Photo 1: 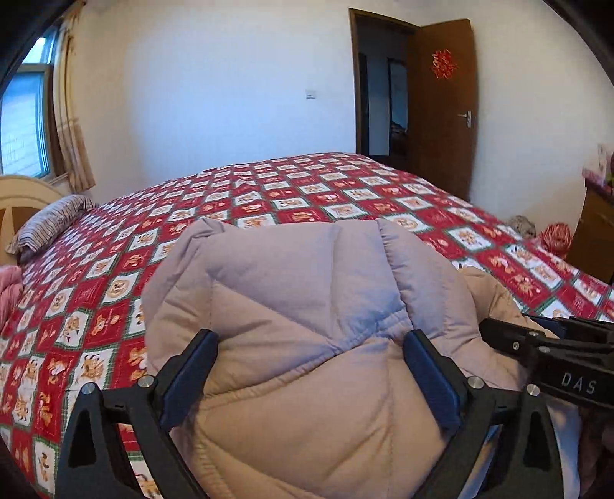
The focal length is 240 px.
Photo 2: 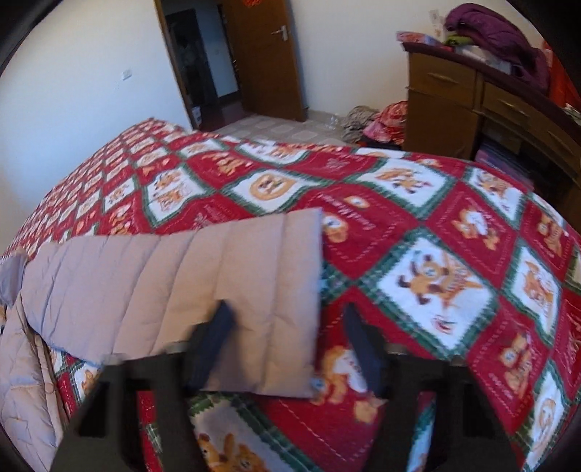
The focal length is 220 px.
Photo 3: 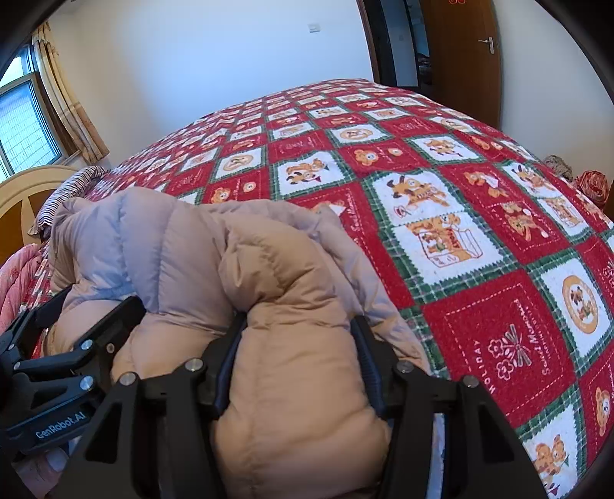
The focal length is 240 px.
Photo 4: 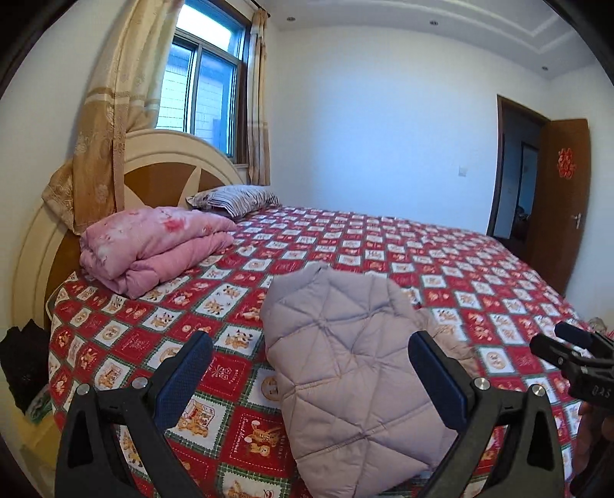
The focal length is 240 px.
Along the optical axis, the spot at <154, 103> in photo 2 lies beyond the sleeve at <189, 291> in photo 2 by 136.0 centimetres.
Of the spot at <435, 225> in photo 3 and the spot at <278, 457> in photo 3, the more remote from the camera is the spot at <435, 225> in photo 3.
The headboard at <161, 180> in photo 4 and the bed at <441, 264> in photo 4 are 136.4 centimetres apart.
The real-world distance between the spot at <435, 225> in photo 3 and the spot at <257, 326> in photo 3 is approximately 15.5 centimetres.
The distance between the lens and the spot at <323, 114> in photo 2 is 168.8 centimetres.
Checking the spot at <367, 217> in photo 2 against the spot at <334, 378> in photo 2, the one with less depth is the spot at <334, 378> in photo 2.
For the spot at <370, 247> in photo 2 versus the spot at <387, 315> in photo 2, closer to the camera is the spot at <387, 315> in photo 2.
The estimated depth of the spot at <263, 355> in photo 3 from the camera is 8.2 centimetres.
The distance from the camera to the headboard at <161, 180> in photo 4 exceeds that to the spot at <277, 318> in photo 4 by 66.7 centimetres.
